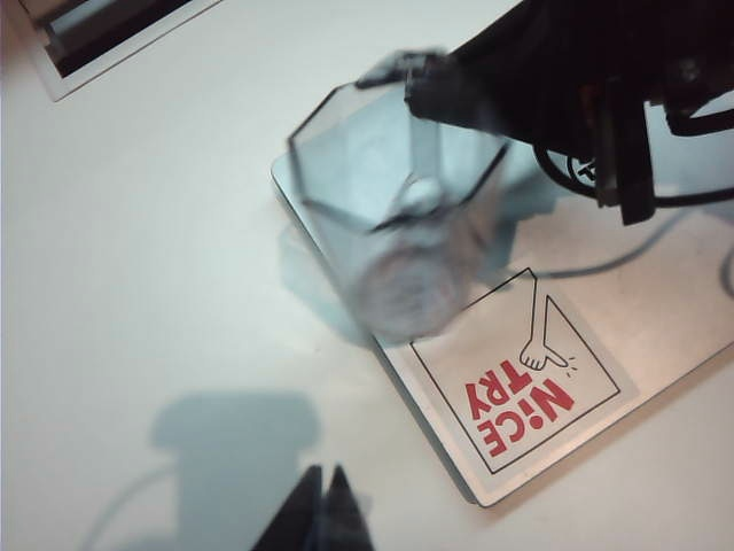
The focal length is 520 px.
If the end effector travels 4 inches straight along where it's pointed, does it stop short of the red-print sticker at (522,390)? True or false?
true
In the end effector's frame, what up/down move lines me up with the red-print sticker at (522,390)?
down 4.0 inches
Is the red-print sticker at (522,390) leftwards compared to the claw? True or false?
false
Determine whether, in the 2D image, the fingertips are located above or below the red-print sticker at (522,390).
below
